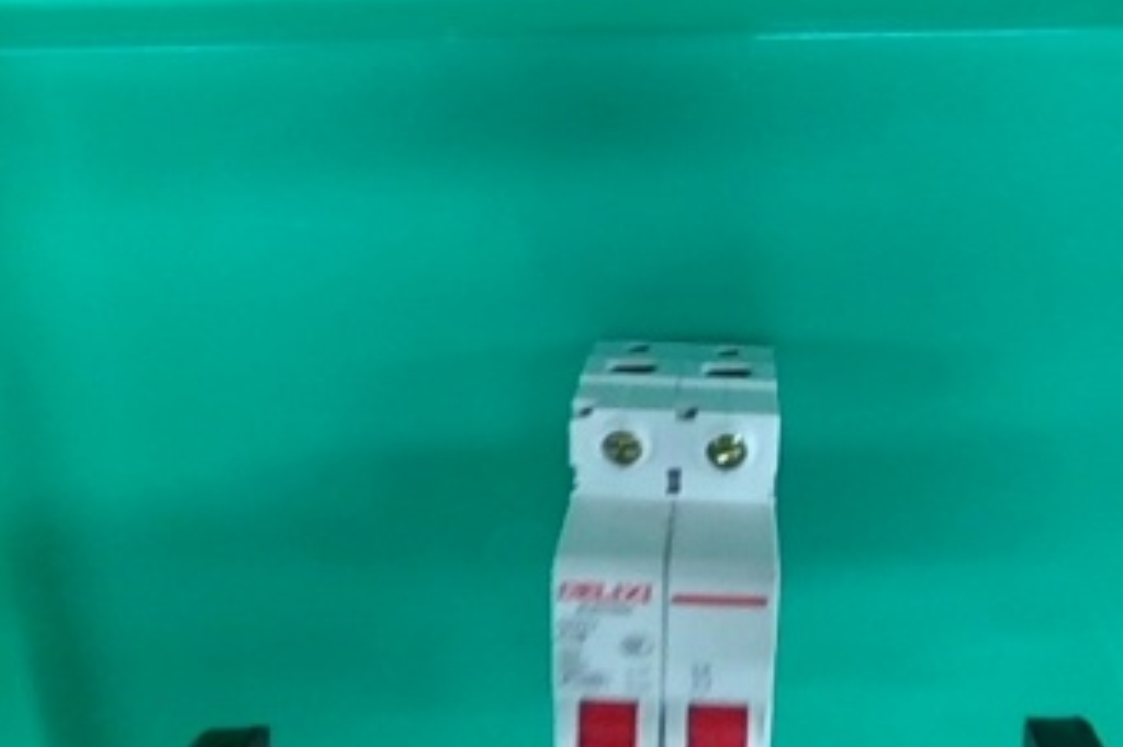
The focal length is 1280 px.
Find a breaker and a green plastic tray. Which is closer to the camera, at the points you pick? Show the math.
Breaker: pixel (663, 587), depth ≈ 19.8 cm
Green plastic tray: pixel (172, 261), depth ≈ 25.1 cm
Comparison: 19.8 < 25.1
Closer to the camera: breaker
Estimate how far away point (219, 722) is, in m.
0.28
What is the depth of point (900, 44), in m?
0.24
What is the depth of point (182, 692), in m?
0.28
